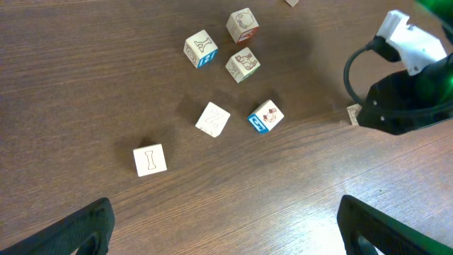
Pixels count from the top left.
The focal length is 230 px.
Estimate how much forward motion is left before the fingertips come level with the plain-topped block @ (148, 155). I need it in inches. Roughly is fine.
6 inches.
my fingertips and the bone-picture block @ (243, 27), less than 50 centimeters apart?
Yes.
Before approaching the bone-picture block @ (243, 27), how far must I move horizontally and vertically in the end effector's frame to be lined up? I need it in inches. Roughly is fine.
Right by 1 inch, up by 2 inches.
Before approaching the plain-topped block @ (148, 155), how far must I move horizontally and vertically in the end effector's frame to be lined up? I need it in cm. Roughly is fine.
Shift 8 centimeters to the left and 6 centimeters down.
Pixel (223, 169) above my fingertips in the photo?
Yes.
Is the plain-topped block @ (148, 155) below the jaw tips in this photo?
No.
